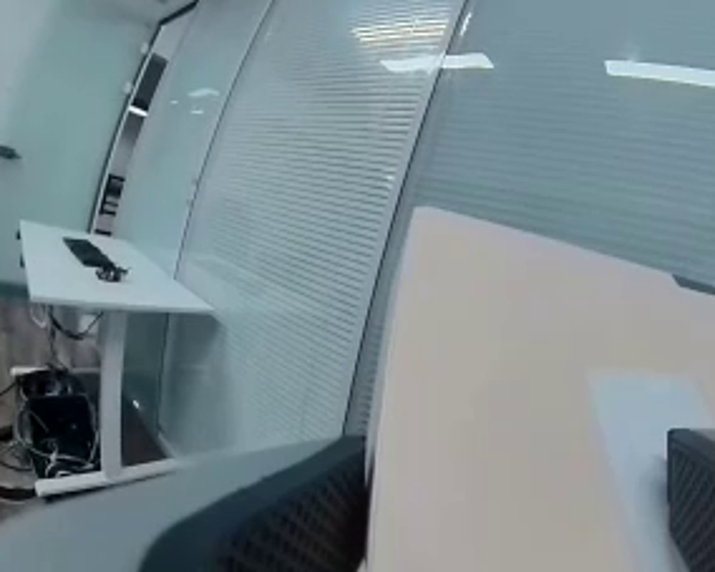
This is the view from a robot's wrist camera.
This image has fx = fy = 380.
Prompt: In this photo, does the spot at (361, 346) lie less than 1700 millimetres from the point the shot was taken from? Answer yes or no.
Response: Yes

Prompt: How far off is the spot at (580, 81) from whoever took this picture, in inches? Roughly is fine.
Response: Its depth is about 26 inches.

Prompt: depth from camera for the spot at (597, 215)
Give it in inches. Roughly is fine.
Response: 24 inches.

